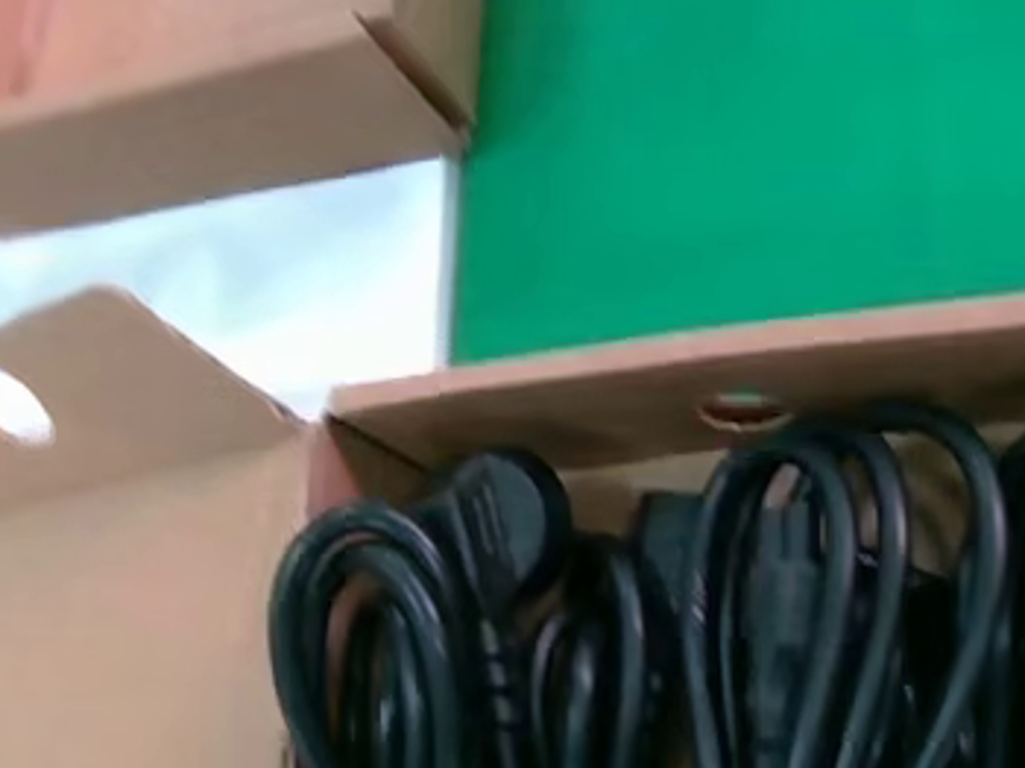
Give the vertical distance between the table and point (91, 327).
7.0 cm.
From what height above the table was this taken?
24.0 cm.
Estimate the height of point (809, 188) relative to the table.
0.0 cm.
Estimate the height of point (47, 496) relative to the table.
3.3 cm.
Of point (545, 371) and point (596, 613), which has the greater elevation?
Point (545, 371).
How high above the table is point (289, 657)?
5.8 cm.
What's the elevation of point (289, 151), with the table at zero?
2.4 cm.
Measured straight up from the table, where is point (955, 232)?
0.0 cm.
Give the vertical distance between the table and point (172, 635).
3.7 cm.
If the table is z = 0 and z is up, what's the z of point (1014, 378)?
3.0 cm.
